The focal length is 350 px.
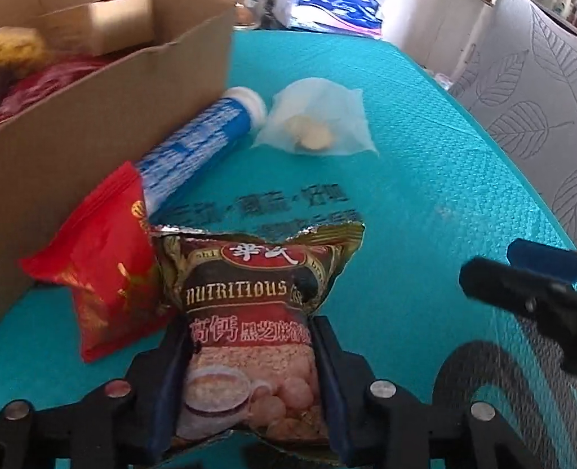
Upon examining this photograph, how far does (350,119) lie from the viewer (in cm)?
21.3

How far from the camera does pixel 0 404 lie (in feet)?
0.30

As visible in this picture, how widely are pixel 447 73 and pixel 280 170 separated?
6.997 ft

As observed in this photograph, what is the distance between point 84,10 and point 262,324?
0.680ft

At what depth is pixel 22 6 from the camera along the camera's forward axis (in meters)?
0.20

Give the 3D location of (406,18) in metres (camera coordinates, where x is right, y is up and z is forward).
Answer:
(0.784, 1.338, 1.784)

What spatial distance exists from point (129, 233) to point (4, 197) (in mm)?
50

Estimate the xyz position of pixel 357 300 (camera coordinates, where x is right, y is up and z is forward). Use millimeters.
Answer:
(35, -32, 169)

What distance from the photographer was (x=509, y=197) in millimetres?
267

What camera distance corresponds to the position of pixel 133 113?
0.441 feet

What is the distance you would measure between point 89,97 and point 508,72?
59.3cm

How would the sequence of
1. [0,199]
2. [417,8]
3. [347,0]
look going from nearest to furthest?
1. [0,199]
2. [347,0]
3. [417,8]

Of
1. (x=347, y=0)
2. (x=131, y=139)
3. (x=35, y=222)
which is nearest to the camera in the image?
(x=35, y=222)

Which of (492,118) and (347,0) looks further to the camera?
(492,118)

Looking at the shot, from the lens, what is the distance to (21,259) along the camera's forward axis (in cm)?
11.2

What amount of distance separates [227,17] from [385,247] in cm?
15.9

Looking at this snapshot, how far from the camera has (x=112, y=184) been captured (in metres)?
0.10

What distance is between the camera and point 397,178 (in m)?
0.24

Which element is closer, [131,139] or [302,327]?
[302,327]

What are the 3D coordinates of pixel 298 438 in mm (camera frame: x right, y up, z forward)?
(4, -55, 83)

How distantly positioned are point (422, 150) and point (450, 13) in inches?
84.41

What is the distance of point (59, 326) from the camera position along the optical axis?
0.12 meters

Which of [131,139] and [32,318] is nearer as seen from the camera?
[32,318]
